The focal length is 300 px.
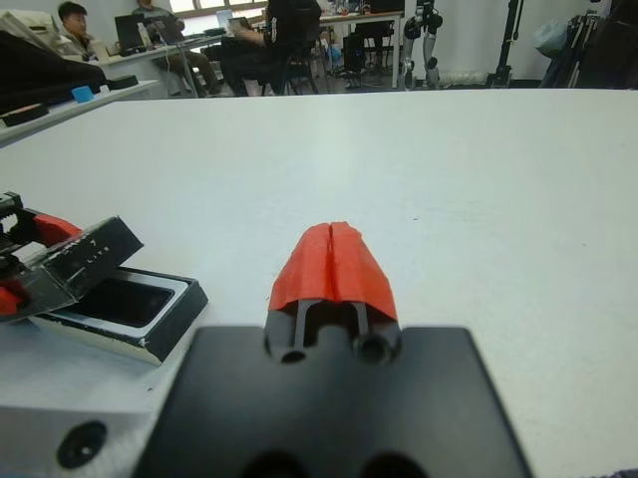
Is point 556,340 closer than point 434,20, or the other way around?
point 556,340

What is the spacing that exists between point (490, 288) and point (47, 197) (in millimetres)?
502

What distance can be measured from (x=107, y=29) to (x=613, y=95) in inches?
153.72

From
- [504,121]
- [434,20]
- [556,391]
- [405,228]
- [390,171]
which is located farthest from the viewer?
[434,20]

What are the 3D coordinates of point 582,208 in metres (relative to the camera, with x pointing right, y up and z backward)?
(0.201, 0.039, -0.233)

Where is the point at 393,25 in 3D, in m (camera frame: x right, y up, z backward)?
(0.649, 2.346, -2.977)

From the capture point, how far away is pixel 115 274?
200mm

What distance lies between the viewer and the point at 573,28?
211.0 centimetres

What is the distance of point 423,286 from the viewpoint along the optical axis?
18.8cm

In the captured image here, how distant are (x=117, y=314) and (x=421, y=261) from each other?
0.629 feet

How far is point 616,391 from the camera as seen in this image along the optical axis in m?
0.127

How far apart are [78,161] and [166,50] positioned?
3067mm

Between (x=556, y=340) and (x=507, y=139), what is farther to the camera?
(x=507, y=139)

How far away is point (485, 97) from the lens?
504 millimetres

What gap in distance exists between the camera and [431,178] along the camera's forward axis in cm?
29.8

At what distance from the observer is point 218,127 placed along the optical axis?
1.727 ft

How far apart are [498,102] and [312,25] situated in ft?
8.357

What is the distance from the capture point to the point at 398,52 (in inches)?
113.70

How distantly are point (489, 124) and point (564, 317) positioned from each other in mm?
328

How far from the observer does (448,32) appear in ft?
9.075

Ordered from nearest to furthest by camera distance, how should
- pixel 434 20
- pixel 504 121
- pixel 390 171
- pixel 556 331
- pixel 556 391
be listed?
1. pixel 556 391
2. pixel 556 331
3. pixel 390 171
4. pixel 504 121
5. pixel 434 20

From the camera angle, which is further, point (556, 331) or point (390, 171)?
point (390, 171)

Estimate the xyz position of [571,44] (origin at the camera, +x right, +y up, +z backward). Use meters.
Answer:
(1.773, 1.561, -2.102)
